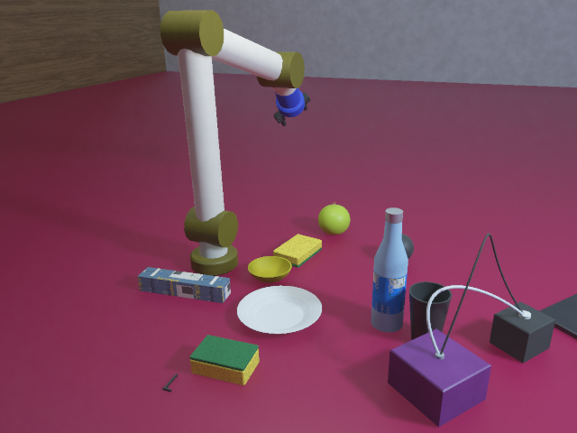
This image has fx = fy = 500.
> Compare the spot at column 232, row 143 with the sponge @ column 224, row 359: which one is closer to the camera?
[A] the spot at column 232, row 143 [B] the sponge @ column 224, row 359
[B]
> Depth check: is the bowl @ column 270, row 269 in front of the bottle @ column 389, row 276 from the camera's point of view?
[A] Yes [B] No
[B]
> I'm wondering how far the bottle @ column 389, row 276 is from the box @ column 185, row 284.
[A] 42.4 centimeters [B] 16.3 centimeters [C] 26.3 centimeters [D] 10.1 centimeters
[A]
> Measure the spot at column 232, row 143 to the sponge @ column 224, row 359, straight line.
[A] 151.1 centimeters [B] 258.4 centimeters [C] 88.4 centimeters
[A]
